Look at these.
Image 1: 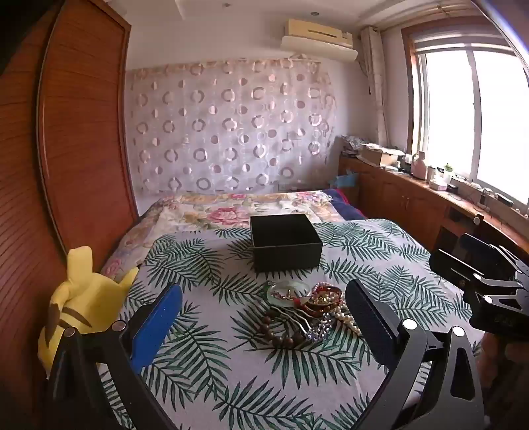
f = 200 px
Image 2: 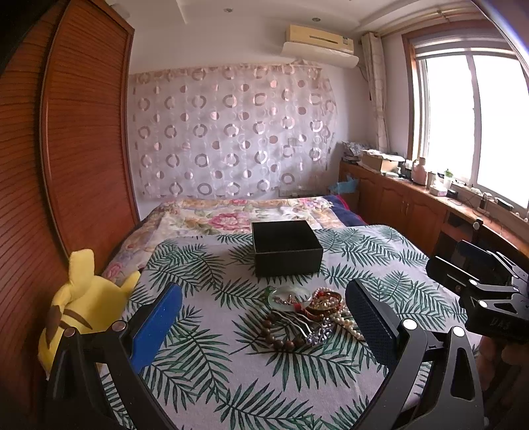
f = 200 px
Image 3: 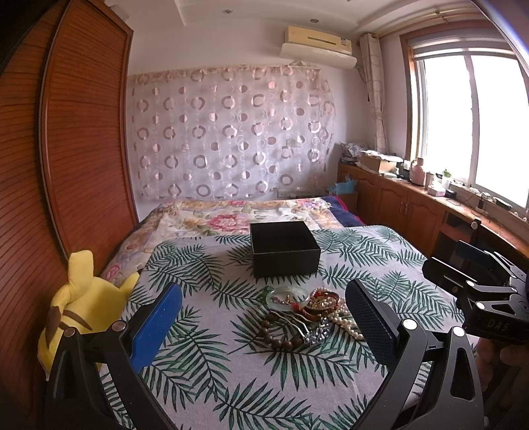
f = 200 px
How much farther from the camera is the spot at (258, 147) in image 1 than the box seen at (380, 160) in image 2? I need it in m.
0.5 m.

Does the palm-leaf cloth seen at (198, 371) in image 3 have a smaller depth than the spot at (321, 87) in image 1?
Yep.

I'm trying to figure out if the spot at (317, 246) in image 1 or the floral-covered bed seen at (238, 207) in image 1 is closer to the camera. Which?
The spot at (317, 246) in image 1.

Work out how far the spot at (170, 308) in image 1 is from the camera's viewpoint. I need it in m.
0.1 m.

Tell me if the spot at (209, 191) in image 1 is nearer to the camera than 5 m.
Yep.

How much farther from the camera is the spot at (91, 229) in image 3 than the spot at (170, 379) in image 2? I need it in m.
0.5 m.

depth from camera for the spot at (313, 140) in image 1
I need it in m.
2.1 m.

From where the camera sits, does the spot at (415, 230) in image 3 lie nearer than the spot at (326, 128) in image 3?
Yep.

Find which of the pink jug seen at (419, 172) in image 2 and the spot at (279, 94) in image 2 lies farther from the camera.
The spot at (279, 94) in image 2.

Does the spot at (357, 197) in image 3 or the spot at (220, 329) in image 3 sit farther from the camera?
The spot at (357, 197) in image 3.

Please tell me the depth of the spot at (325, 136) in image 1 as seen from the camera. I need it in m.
2.1 m.

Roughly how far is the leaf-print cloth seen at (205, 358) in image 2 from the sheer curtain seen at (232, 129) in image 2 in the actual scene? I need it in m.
2.1 m.

